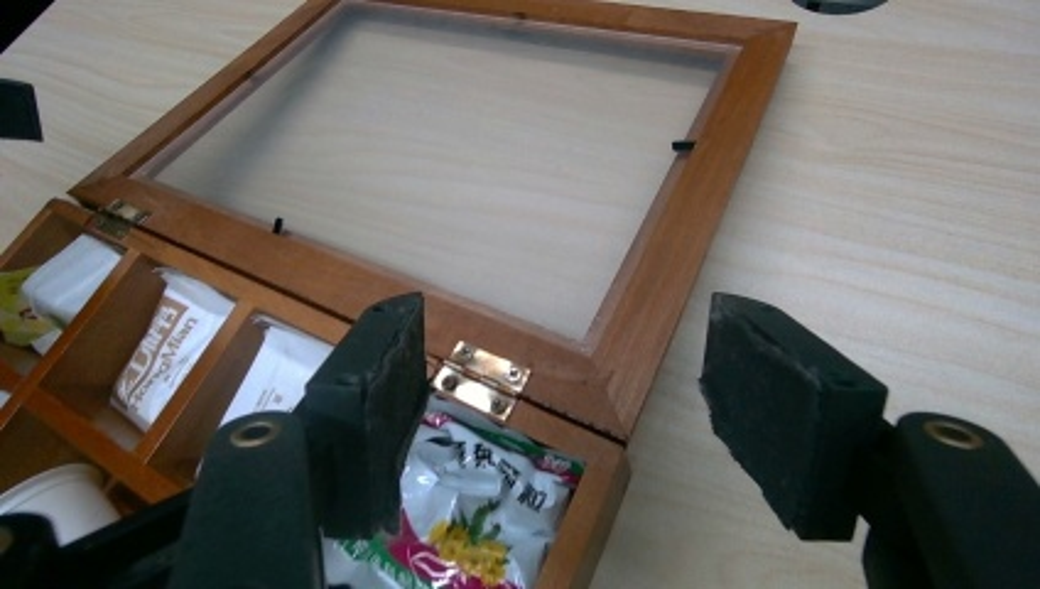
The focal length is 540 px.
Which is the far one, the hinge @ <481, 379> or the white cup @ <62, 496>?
the white cup
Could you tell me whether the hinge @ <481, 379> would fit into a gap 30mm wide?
yes
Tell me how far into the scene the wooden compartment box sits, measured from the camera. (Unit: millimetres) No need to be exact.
283mm
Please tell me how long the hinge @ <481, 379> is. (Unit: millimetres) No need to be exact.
22mm
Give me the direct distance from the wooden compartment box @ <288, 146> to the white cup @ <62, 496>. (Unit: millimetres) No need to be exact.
183mm
